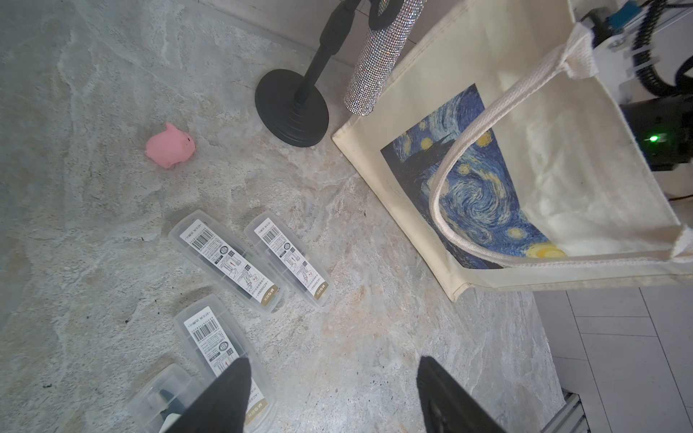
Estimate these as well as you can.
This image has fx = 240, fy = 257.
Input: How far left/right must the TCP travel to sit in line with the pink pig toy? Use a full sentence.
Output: In the left-right direction, the pink pig toy is displaced from the claw by 6.6 inches left.
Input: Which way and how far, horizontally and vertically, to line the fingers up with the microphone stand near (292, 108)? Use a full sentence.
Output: In the wrist camera view, aligning the jaws with the microphone stand takes a move of 2.5 inches left and 2.9 inches up.
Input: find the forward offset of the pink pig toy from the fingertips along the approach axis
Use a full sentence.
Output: Along the tool axis, the pink pig toy sits beyond the tool tip by 7.6 inches.
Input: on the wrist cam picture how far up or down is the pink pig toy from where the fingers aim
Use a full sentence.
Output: For the arm to point straight at the pink pig toy, its up/down shift in the gripper's own frame is 1.8 inches up.
